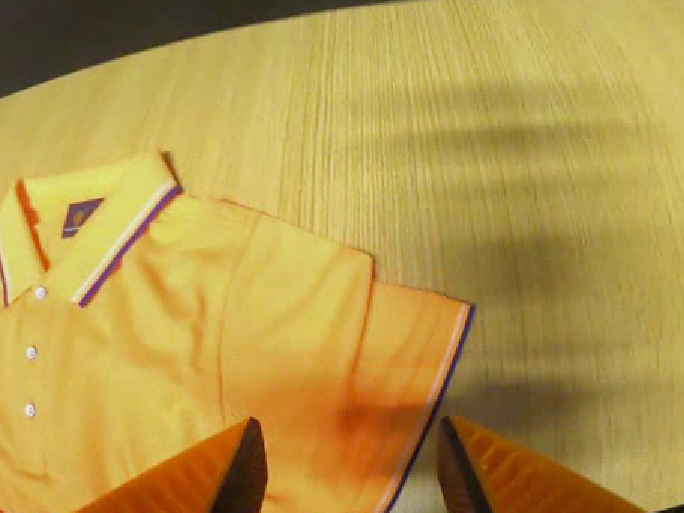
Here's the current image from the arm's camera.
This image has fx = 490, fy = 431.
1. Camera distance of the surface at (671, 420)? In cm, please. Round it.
17 centimetres
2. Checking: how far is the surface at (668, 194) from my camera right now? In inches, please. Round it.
9 inches
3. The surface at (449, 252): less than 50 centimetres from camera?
Yes
